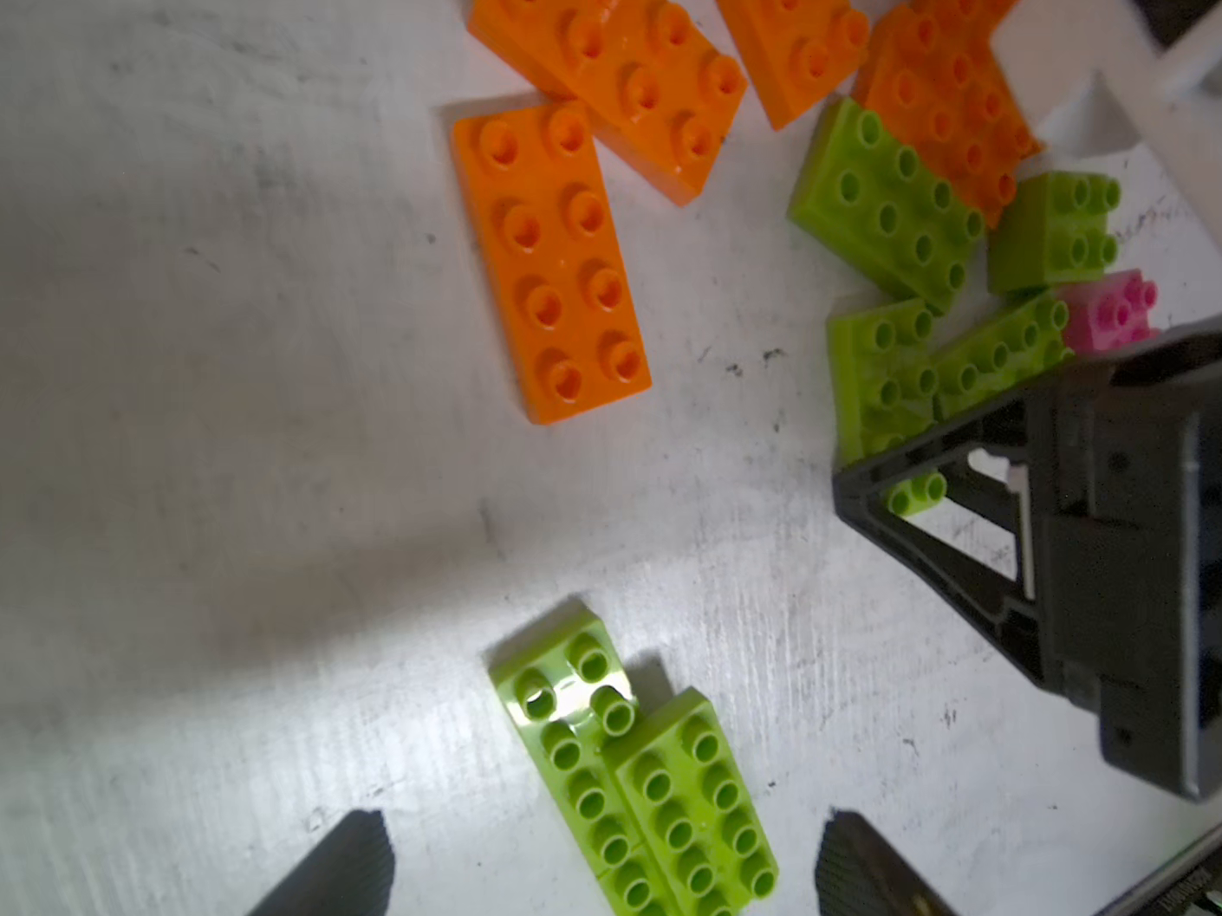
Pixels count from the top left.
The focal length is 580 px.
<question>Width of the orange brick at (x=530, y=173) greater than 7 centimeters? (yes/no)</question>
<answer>No.</answer>
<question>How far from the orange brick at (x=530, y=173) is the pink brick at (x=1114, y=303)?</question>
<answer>200 millimeters.</answer>
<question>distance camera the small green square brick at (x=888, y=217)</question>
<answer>166 millimeters.</answer>
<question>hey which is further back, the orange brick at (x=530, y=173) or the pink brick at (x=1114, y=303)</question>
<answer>The pink brick.</answer>
